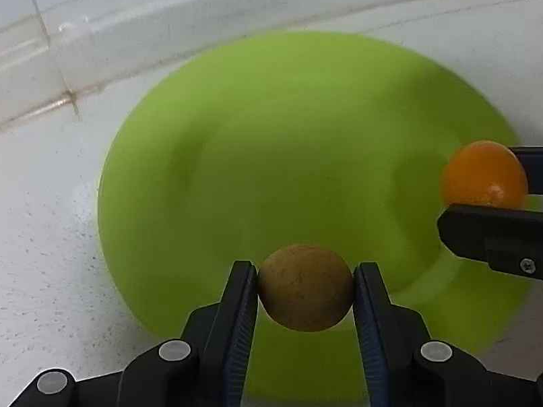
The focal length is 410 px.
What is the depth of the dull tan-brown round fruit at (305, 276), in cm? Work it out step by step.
Physical span ~ 2.4 cm
Endpoints: (305, 244), (305, 331)
Span in the image = 331 - 244 = 87 px
Depth = focal length * physical span / span in the image = 410 * 2.4 / 87 = 11.3 cm
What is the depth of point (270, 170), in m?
0.209
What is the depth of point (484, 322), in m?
0.149
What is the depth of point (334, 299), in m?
0.107
